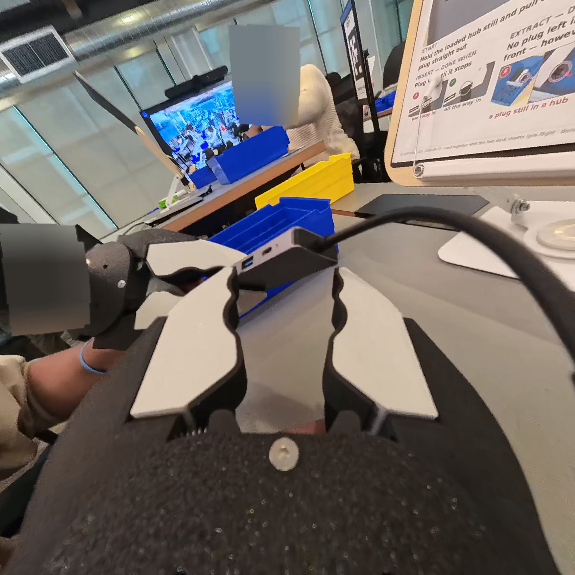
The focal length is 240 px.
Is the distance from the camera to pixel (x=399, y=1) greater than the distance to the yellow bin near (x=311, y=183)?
Yes.
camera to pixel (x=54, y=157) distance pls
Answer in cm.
377.9 cm.
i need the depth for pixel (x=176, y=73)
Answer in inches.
157.1 in.
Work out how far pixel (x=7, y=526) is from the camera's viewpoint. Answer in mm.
323 mm.
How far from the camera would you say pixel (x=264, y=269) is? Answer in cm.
13.5 cm.
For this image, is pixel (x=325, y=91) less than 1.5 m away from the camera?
Yes.
